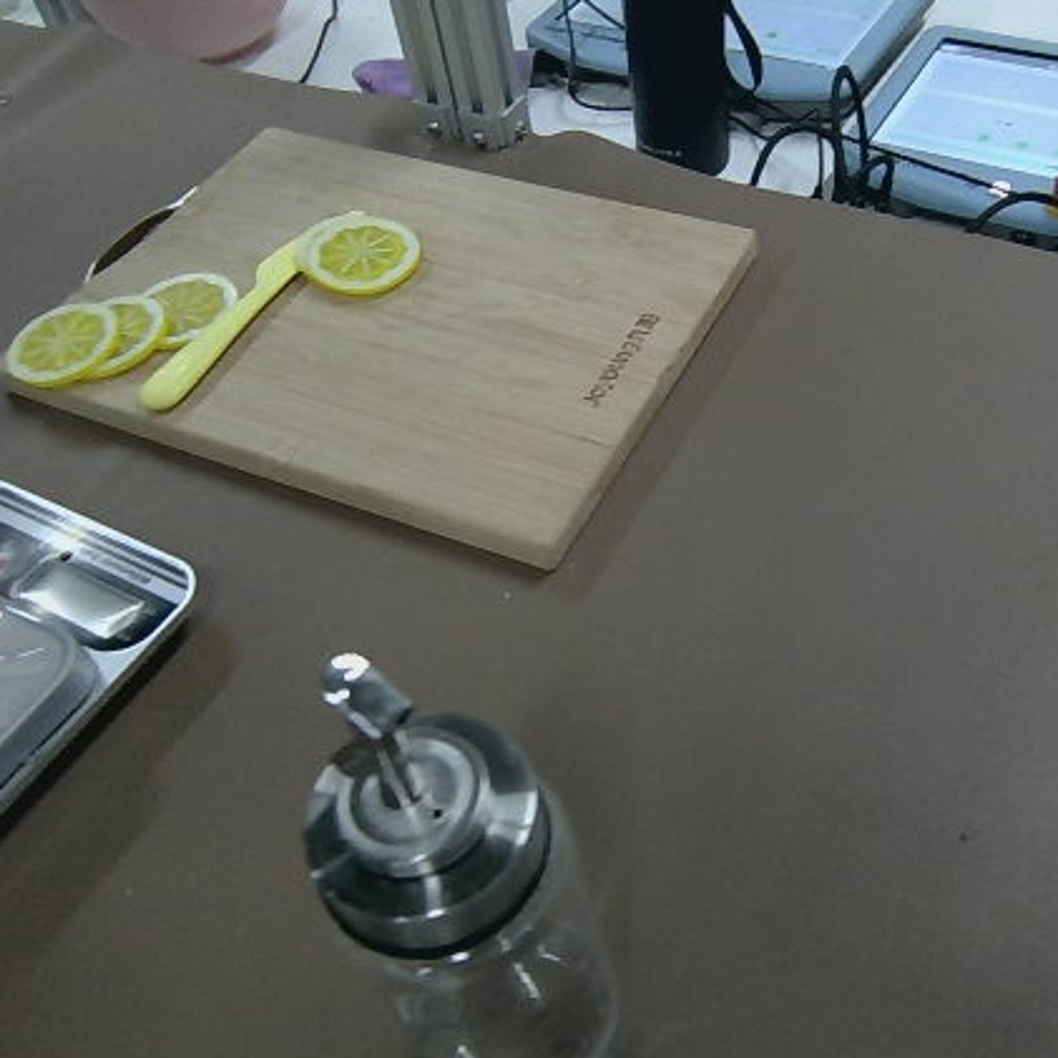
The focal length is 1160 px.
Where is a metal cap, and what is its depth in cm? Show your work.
Location: (428, 810)
Endpoints: (410, 956), (442, 714)
Size in the image = sqrt((442 - 410)^2 + (956 - 714)^2) = 244 px
Real size ≈ 5.1 cm
Depth = focal length * real size / size in the image = 1160 * 5.1 / 244 = 24.2 cm
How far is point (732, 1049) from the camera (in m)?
0.373
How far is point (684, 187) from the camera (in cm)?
67.2
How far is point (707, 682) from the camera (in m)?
0.463
